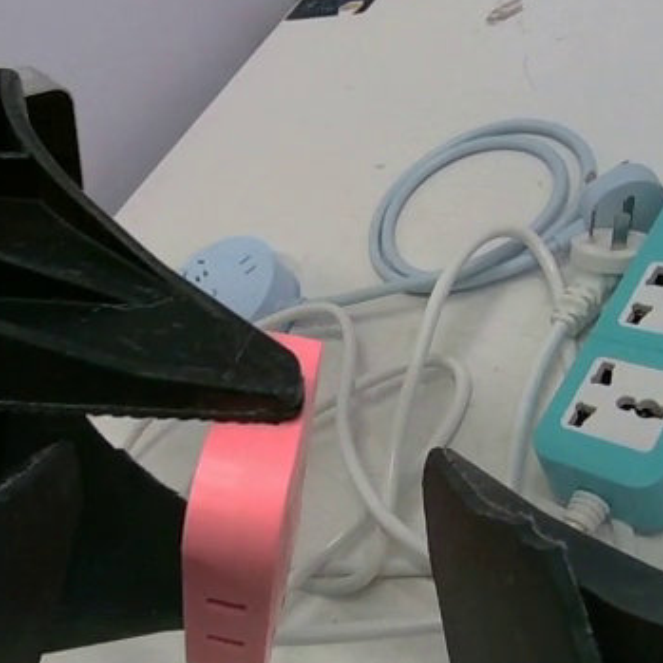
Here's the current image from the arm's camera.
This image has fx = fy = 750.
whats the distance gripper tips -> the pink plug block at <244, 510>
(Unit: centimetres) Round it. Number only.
3
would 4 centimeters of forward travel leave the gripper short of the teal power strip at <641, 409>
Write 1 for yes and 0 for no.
1
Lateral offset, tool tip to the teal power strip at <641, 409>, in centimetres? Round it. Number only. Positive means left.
-14
